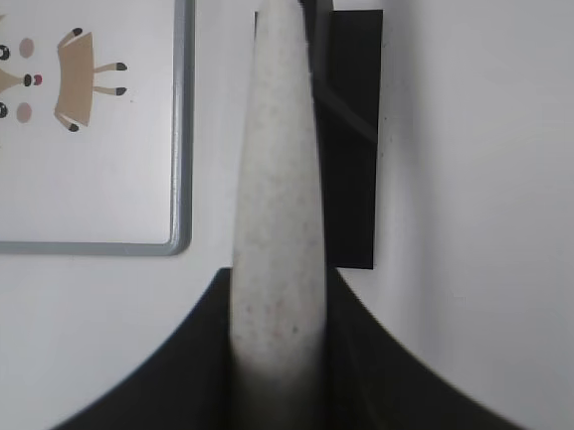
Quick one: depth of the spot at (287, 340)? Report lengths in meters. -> 0.091 m
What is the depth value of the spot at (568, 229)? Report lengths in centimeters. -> 28.4 cm
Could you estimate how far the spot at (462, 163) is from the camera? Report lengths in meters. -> 0.292 m
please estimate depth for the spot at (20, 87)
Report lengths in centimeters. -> 32.2 cm
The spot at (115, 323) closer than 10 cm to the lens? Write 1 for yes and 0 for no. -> 0
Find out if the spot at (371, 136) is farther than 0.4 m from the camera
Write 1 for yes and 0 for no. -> 0
